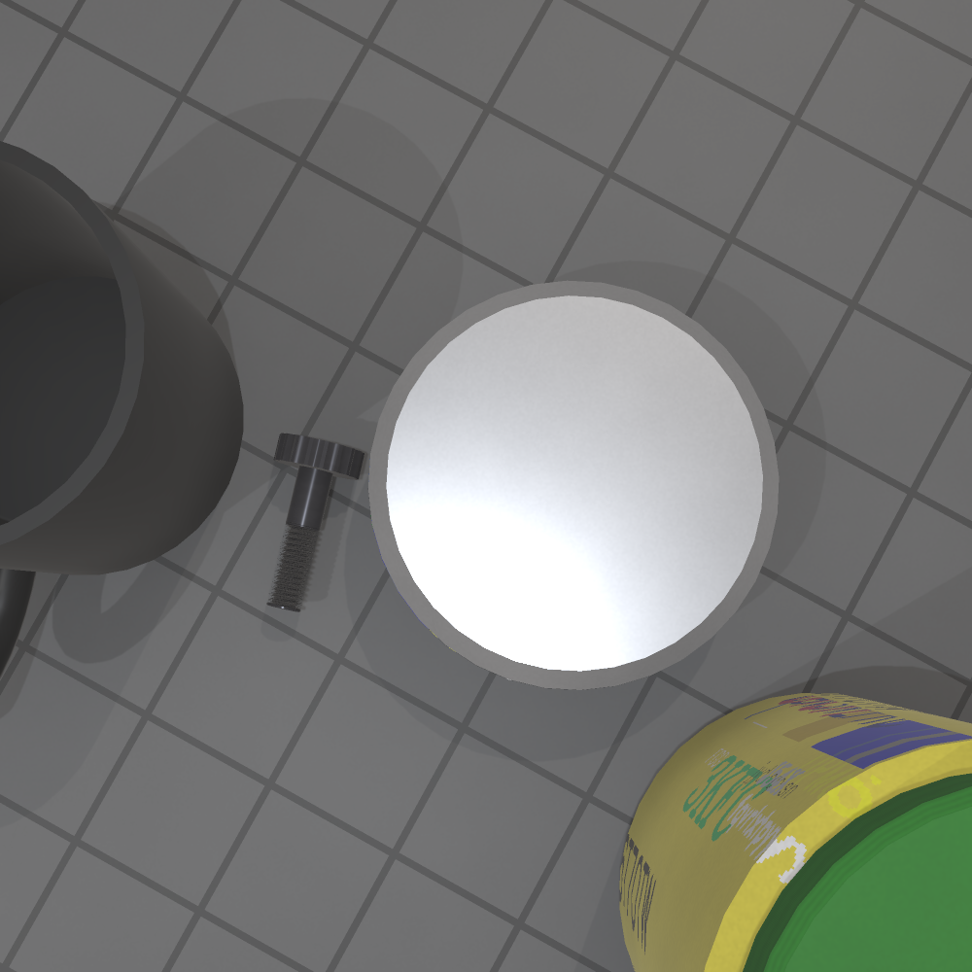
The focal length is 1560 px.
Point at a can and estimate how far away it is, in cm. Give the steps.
Pixel: (573, 485)
Endpoints: (368, 485), (778, 485)
Span in the image = 778 - 368 = 410 px
Real span: about 8.4 cm
Distance from the camera = focal length * real span / span in the image = 1560 * 8.4 / 410 = 32.0 cm
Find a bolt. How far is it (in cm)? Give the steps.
Pixel: (307, 505)
Endpoints: (284, 609), (322, 440)
Span in the image = sqrt((322 - 284)^2 + (609 - 440)^2) = 173 px
Real span: about 3.8 cm
Distance from the camera = focal length * real span / span in the image = 1560 * 3.8 / 173 = 34.3 cm
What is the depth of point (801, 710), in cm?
30.6
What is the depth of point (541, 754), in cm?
34.9
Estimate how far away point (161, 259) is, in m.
0.358
